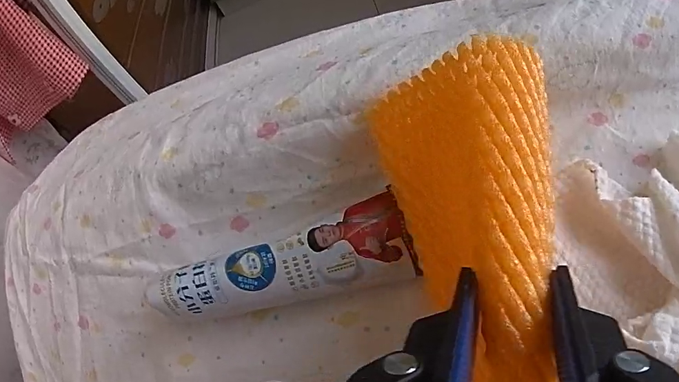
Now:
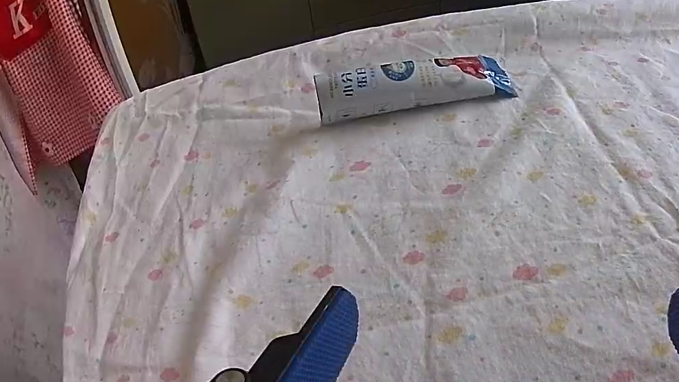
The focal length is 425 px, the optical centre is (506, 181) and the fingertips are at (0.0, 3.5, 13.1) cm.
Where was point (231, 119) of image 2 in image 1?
[102, 276]
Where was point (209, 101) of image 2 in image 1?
[74, 248]
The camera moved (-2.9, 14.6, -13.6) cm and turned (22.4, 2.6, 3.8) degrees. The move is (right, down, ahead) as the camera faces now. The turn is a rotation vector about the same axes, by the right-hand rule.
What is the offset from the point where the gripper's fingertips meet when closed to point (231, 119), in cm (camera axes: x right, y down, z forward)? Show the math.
Same point in image 1: (102, 276)
Lens distortion: too large to triangulate
Depth by eye ≈ 22.9 cm
Right of the camera ≈ -17.7 cm
Down from the camera ≈ -4.0 cm
From the fingertips = (right, down, depth) − fingertips = (-17.7, -4.0, 22.9) − (0.0, 3.5, 13.1) = (-17.7, -7.5, 9.8) cm
If I closed now, would that point be between the fingertips? no
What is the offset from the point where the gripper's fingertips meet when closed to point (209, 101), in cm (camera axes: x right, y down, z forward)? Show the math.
Same point in image 1: (74, 248)
Lens distortion: too large to triangulate
Depth by eye ≈ 22.9 cm
Right of the camera ≈ -19.8 cm
Down from the camera ≈ -5.4 cm
From the fingertips = (right, down, depth) − fingertips = (-19.8, -5.4, 22.9) − (0.0, 3.5, 13.1) = (-19.8, -8.9, 9.8) cm
If I closed now, would that point be between the fingertips? no
